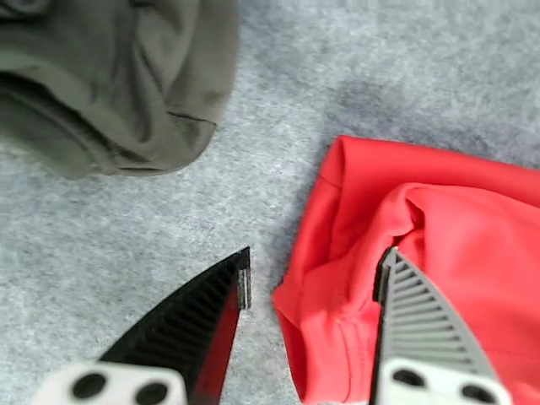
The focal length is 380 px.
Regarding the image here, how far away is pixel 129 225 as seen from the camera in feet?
0.60

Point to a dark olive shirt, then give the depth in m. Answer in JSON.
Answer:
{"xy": [110, 76], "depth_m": 0.136}

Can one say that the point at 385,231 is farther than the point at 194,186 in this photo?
No

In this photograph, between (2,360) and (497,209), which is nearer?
(497,209)

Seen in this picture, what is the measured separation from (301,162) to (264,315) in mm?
91

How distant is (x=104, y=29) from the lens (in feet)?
0.43

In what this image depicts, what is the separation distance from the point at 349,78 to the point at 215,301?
0.328ft

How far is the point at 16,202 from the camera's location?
178 millimetres

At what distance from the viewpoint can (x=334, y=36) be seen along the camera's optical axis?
0.14m

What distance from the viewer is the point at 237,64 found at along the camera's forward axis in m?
0.15

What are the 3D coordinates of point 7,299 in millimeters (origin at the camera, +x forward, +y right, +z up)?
(205, -141, -51)

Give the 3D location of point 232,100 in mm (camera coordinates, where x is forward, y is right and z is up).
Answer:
(156, -15, 42)

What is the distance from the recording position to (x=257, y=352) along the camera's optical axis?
8.66 inches

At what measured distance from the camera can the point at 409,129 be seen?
16.0cm

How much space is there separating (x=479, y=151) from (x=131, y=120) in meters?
0.14

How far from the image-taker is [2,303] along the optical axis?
20.7cm

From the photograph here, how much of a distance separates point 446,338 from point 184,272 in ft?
0.46

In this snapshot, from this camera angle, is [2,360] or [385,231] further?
[2,360]
